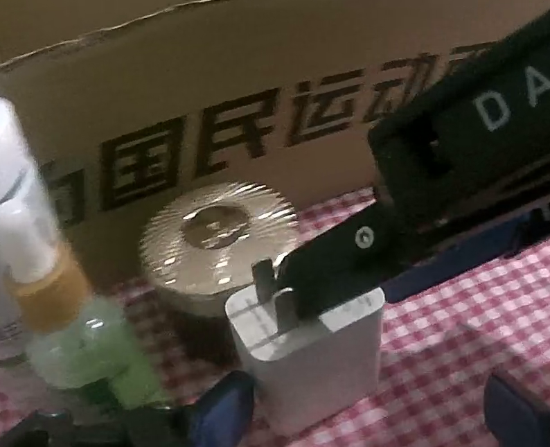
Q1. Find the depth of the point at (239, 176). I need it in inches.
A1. Approx. 8.7 in.

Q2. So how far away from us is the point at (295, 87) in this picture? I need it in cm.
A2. Approx. 20.6 cm.

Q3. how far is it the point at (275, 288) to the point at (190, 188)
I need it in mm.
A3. Approx. 92 mm.

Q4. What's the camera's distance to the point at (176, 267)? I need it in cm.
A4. Approx. 17.1 cm.

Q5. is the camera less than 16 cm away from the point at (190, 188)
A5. No.

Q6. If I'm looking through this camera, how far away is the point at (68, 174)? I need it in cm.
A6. Approx. 18.2 cm.

